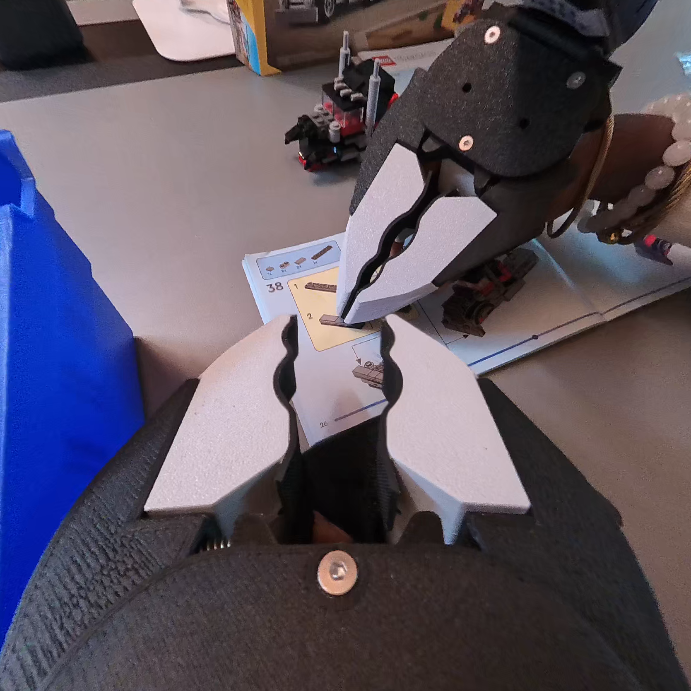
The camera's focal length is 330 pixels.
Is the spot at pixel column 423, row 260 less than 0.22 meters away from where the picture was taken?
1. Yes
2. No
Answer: 1
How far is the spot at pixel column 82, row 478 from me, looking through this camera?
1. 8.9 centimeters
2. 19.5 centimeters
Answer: 1
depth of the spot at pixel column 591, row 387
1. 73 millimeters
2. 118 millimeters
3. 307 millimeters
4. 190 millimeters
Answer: 4
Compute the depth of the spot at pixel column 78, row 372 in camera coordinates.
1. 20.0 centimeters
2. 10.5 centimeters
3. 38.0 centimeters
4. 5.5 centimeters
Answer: 2
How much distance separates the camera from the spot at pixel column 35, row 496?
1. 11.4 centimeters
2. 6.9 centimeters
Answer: 2
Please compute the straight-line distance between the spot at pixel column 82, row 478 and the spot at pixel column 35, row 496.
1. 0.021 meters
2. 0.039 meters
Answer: 1
